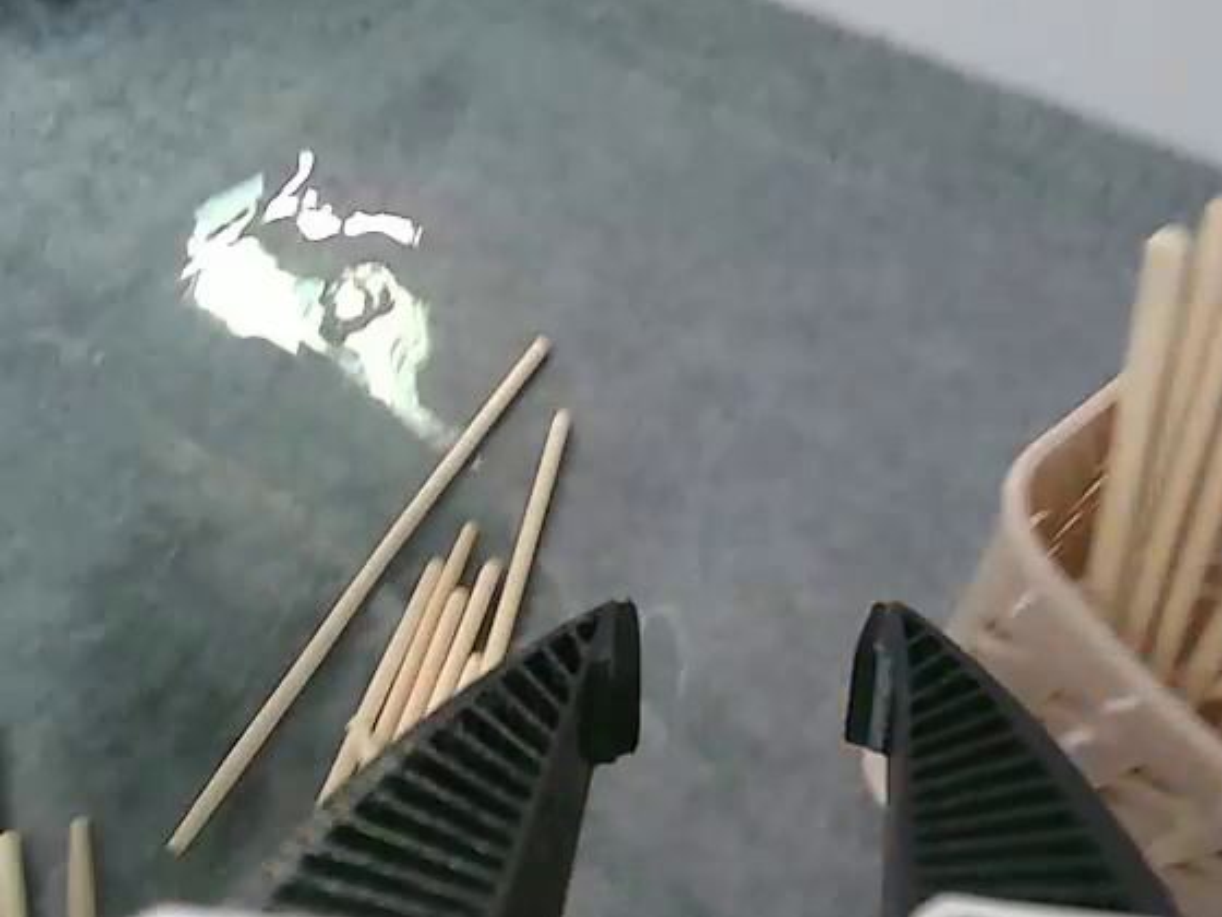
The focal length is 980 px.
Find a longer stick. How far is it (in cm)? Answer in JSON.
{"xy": [496, 405], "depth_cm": 32.9}
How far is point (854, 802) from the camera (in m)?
0.271
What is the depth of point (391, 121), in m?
0.398
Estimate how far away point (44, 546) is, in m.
0.300
